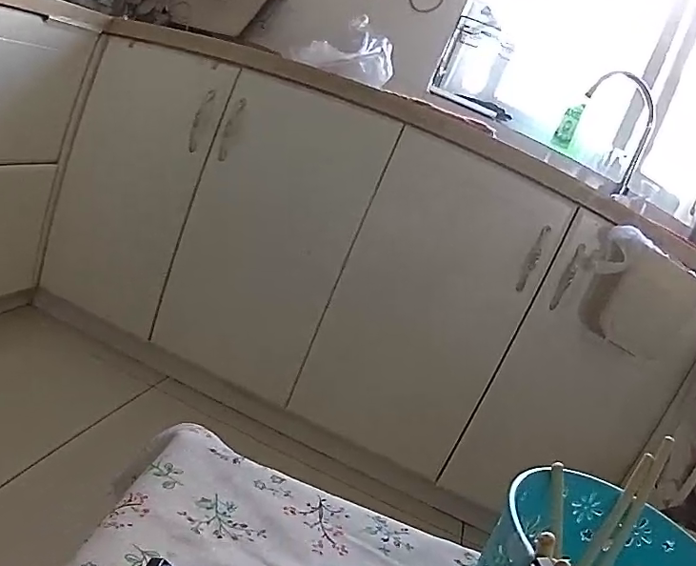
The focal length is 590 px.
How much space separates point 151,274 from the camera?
132.6cm

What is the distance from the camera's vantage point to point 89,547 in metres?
0.277

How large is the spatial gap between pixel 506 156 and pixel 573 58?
755 millimetres

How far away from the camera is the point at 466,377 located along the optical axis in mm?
1192

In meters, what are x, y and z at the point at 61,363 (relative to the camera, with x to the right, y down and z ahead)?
(-0.665, 0.160, 1.241)

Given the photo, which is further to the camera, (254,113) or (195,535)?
(254,113)

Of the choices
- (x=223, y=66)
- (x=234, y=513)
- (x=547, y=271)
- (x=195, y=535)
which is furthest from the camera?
(x=223, y=66)

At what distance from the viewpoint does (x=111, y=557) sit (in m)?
0.274

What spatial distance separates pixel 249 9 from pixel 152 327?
3.244 ft

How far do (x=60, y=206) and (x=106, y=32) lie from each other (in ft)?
1.473

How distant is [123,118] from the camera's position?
1280 millimetres

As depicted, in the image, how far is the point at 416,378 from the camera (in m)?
1.218

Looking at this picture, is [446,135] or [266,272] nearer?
[446,135]

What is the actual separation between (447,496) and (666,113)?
4.337 ft

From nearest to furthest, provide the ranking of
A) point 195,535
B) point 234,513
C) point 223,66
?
point 195,535 < point 234,513 < point 223,66

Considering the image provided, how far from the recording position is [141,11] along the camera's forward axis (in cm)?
162.1

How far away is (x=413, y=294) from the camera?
1.193m

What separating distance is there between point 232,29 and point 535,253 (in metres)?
1.106

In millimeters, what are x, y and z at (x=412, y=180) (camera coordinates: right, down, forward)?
(127, -207, 1159)

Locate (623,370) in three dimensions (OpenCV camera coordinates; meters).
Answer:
(0.564, 0.157, 1.101)

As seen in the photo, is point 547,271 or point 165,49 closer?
point 547,271

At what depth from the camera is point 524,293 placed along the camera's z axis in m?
1.136

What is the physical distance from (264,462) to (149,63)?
943 millimetres
